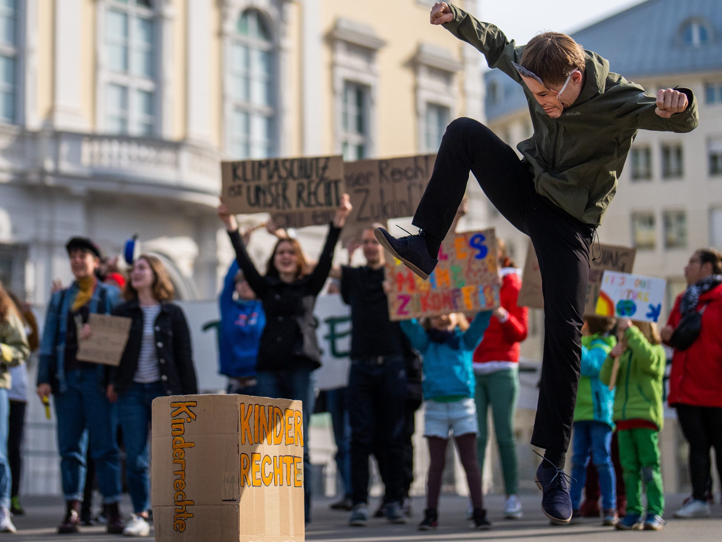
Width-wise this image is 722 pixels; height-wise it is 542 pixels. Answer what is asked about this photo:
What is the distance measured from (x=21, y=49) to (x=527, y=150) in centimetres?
2199

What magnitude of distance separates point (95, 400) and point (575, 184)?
524 cm

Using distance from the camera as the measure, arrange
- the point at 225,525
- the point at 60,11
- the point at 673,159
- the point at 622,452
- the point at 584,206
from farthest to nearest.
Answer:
1. the point at 673,159
2. the point at 60,11
3. the point at 622,452
4. the point at 225,525
5. the point at 584,206

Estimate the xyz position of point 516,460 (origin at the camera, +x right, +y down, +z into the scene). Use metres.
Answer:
(1.16, 1.41, 10.66)

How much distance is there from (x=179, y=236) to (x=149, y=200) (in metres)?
1.15

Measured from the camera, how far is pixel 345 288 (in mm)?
10323

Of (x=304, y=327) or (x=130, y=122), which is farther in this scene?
(x=130, y=122)

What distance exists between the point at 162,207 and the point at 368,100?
6970mm

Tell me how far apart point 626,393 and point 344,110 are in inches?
913

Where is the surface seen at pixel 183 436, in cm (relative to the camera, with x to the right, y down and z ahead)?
(-79, 74, 640)

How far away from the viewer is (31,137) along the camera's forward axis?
25819 mm

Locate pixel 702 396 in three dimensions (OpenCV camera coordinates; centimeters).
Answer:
(239, 88, 999)

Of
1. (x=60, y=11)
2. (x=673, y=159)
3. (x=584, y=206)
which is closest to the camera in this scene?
(x=584, y=206)

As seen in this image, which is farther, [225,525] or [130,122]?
[130,122]

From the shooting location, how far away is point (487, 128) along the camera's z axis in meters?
5.03

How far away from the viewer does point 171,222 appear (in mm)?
27719

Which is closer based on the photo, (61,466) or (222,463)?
(222,463)

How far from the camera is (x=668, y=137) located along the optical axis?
58.9 metres

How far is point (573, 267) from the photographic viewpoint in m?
5.16

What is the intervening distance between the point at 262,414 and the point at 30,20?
20975 millimetres

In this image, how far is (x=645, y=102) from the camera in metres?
5.14

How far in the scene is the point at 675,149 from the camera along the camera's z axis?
59.4 metres

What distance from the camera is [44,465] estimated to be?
23014 mm
